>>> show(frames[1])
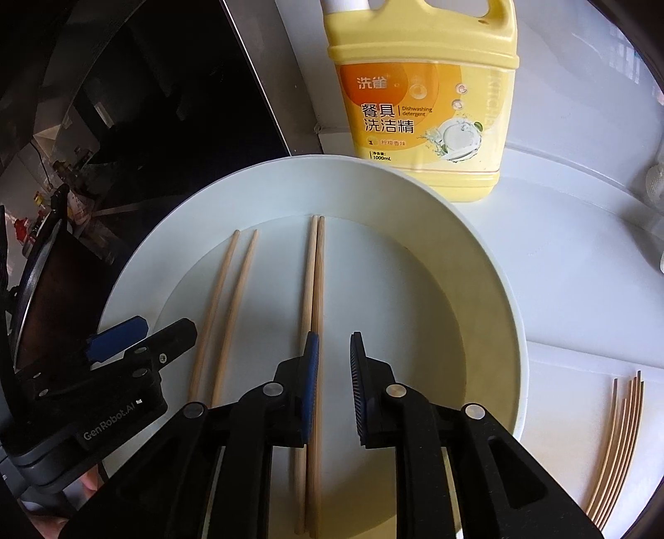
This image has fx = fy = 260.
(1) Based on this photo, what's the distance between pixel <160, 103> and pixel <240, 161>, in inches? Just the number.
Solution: 5
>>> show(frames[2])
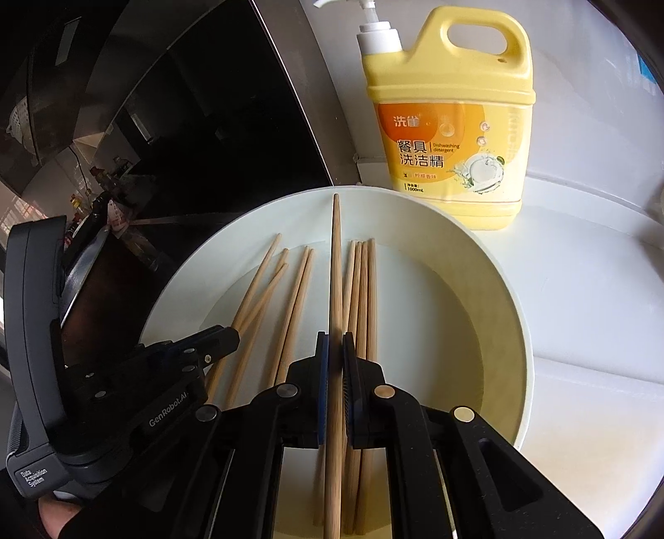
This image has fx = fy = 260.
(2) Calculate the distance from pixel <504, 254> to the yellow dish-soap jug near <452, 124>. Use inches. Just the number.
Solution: 5
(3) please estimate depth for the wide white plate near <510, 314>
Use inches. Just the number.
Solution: 4
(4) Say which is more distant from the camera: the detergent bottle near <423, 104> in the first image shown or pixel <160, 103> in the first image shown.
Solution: pixel <160, 103> in the first image shown
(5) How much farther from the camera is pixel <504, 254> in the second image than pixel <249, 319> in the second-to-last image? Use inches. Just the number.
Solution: 1
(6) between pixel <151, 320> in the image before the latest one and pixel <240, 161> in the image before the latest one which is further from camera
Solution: pixel <240, 161> in the image before the latest one
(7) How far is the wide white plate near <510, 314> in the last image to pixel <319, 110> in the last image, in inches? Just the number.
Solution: 10
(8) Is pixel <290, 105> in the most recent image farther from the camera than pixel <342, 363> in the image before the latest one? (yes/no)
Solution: Yes.
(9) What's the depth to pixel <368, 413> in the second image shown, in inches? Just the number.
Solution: 3
